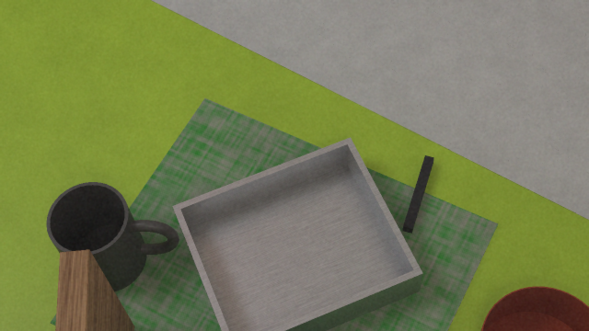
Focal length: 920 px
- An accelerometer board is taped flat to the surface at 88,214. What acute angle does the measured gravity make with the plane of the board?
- Roughly 0°
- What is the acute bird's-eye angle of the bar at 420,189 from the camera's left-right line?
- Roughly 71°
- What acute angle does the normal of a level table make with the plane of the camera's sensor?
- Roughly 60°
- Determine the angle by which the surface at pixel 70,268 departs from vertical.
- Roughly 90°
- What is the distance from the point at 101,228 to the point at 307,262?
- Roughly 8 inches
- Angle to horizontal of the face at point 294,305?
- Roughly 0°
